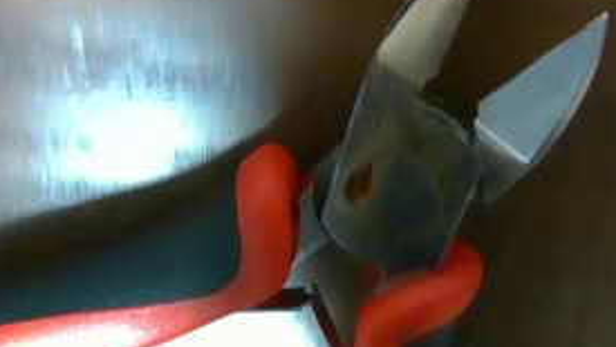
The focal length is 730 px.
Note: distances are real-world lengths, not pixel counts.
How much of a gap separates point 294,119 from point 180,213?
0.055 ft

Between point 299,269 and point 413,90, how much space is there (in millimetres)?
24

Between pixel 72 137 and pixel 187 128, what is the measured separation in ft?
0.040

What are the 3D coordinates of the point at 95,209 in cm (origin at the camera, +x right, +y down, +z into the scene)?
(-2.3, 0.4, 8.2)

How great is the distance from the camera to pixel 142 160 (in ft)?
0.257

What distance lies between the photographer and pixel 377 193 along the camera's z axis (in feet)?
0.232

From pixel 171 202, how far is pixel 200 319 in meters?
0.013

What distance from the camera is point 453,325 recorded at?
7.9 centimetres

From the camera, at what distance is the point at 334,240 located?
0.076 m

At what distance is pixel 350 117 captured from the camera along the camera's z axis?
0.073 meters

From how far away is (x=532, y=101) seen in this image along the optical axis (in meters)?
0.069

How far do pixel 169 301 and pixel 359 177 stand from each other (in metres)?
0.024

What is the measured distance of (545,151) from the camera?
7.0 cm

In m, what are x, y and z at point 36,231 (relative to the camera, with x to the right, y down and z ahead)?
(-0.030, 0.007, 0.084)

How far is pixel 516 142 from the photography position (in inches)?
2.80

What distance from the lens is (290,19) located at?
70 mm

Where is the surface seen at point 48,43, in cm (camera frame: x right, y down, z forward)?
(-2.5, -1.2, 7.5)
